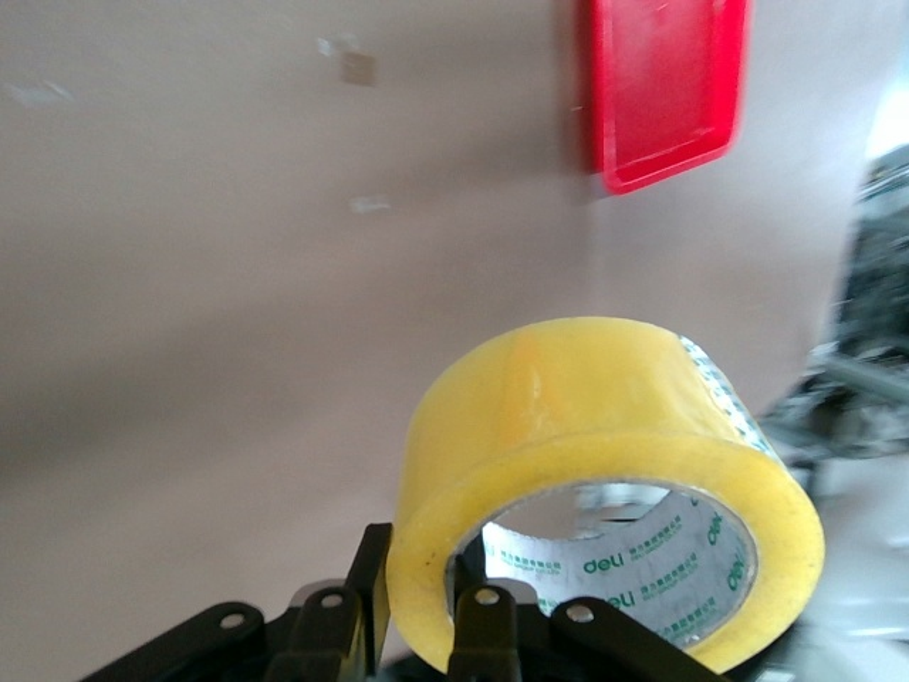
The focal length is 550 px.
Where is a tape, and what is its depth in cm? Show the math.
Location: (583, 404)
Edges: (401, 492), (806, 496)
Size in the image = sqrt((806 - 401)^2 + (496 - 492)^2) = 405 px
Real size ≈ 9.5 cm
Depth = focal length * real size / size in the image = 550 * 9.5 / 405 = 12.9 cm
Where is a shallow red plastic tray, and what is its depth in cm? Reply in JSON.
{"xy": [668, 64], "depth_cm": 67.0}
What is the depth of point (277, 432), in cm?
53.9
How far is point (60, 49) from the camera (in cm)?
35.4
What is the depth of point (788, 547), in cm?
13.4
